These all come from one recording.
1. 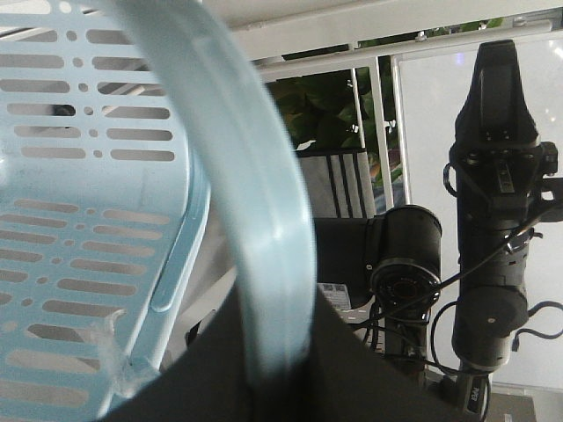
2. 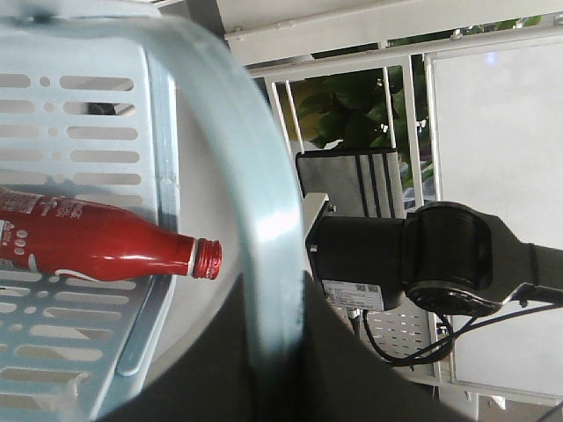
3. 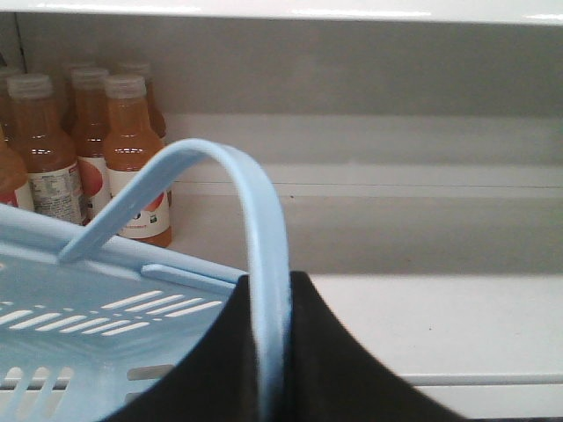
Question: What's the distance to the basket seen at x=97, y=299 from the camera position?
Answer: 7.3 in

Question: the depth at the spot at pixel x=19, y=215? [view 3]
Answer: 5.4 in

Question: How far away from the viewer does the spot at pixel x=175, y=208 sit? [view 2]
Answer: 12.0 in

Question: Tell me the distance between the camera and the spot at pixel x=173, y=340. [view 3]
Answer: 9.7 in

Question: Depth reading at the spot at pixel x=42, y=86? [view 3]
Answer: 17.3 in

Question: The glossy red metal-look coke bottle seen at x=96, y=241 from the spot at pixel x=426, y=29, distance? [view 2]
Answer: 45.5 in

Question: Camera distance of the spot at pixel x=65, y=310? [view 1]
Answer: 9.3 in

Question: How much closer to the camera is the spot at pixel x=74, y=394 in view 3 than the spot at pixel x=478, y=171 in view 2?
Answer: 32.0 in

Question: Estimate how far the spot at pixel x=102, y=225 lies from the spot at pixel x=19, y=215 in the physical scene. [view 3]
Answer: 1.0 in

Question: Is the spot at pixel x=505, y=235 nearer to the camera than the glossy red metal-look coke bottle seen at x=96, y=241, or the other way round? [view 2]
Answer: the glossy red metal-look coke bottle seen at x=96, y=241

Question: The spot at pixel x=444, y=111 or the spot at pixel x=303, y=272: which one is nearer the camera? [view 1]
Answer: the spot at pixel x=303, y=272

